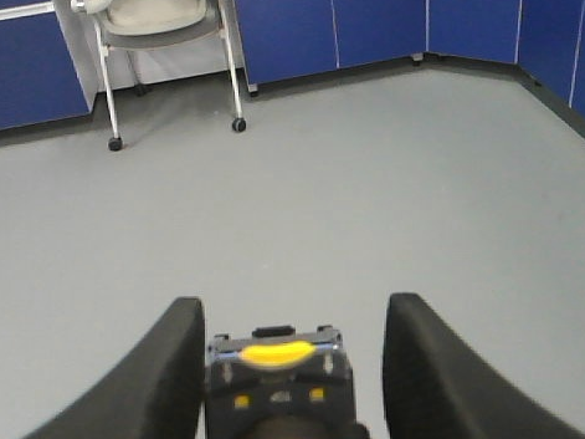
Question: distance from camera to pixel (14, 86)? Use meters. Use a full sentence.
Answer: The range from the camera to pixel (14, 86) is 2.4 m.

Question: If I'm looking through this camera, how far away is pixel (188, 136)? Use meters. Use a full sentence.
Answer: The photo places pixel (188, 136) at a depth of 2.4 m.

Question: whats closer to the camera pixel (114, 430) or pixel (92, 157)
Use a full sentence.
Answer: Between pixel (92, 157) and pixel (114, 430), the nearer to the camera turns out to be pixel (114, 430).

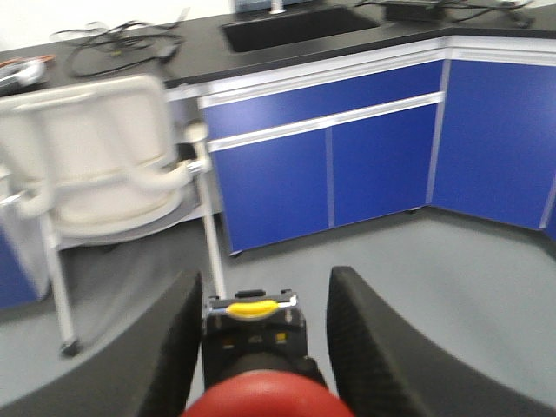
Question: distance from camera to pixel (70, 179)? Use meters. Use a full sentence.
Answer: The range from the camera to pixel (70, 179) is 1.1 m.

Question: If I'm looking through this camera, how far away is pixel (526, 238)? Use meters. Use a full sentence.
Answer: The photo places pixel (526, 238) at a depth of 1.5 m.

Question: whats closer to the camera pixel (38, 367) or pixel (175, 347)
Use a full sentence.
Answer: Between pixel (175, 347) and pixel (38, 367), the nearer to the camera turns out to be pixel (175, 347).

